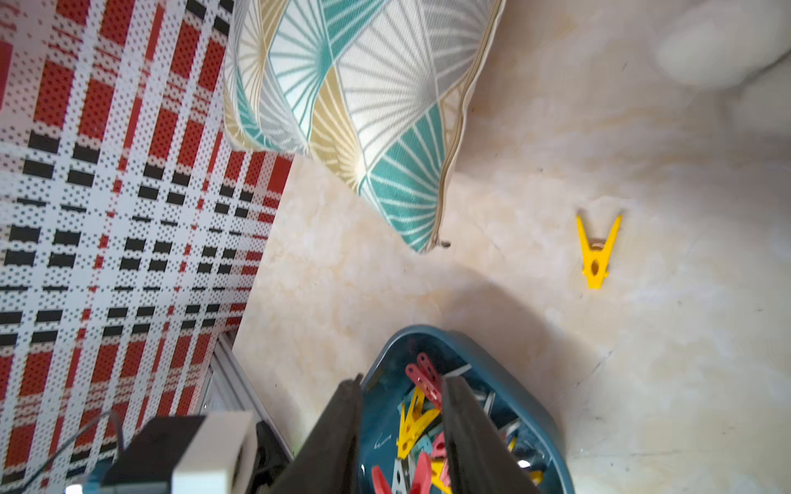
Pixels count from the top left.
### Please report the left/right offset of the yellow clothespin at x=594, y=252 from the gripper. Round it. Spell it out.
right fifteen centimetres

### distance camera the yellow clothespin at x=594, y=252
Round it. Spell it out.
twenty-one centimetres

